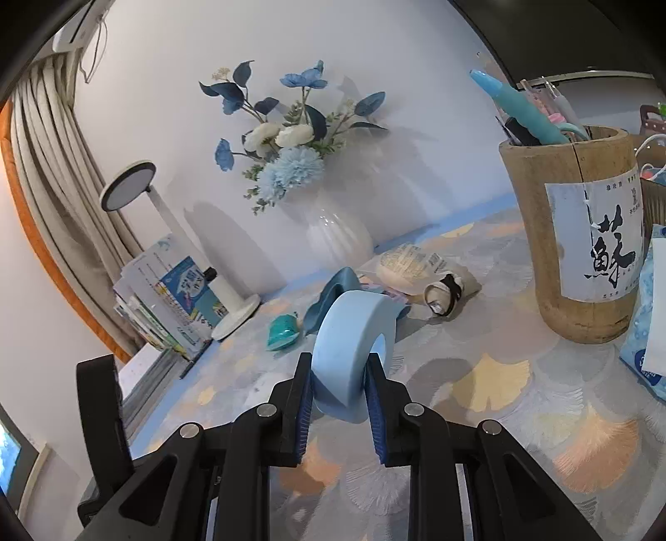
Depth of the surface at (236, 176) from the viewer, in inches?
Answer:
roughly 18.6 in
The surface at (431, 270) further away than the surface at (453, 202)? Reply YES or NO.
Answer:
NO
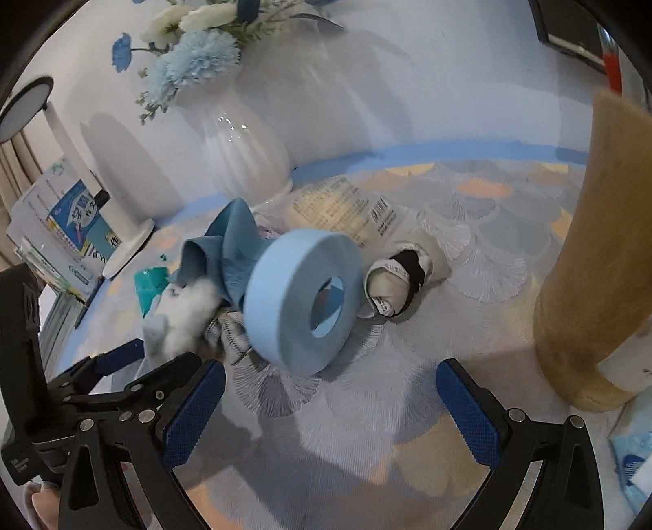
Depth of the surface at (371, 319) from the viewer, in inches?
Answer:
roughly 5.4 in
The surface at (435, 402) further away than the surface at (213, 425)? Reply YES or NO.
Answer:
NO
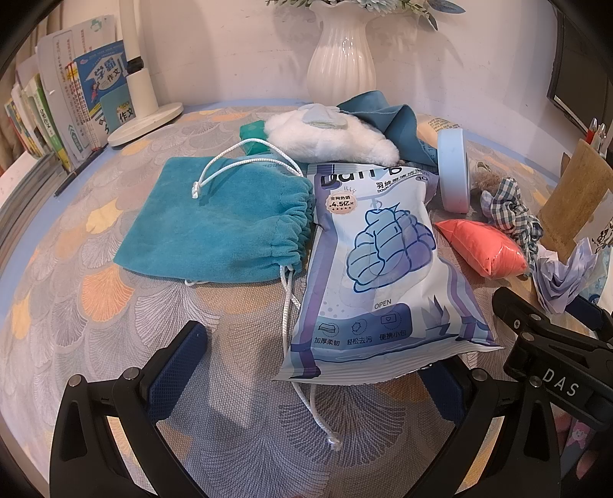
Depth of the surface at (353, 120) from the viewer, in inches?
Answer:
roughly 4.4 in
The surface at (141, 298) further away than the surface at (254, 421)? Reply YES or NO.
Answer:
YES
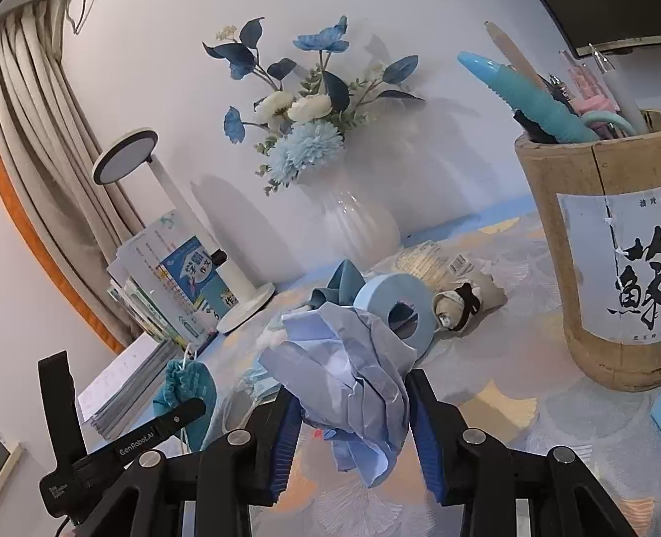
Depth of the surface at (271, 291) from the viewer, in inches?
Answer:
roughly 24.3 in
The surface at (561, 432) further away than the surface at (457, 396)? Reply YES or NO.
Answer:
NO
